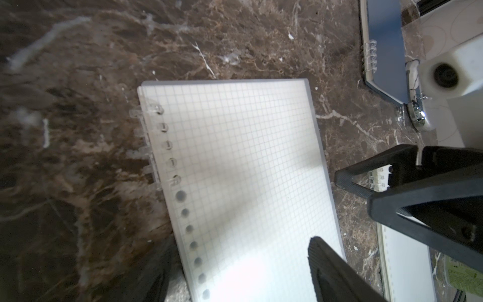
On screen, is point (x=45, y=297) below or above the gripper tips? below
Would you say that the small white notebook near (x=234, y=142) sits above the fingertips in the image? yes
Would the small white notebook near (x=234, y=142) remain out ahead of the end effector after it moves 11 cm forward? no
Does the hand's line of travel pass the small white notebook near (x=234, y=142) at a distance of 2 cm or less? no
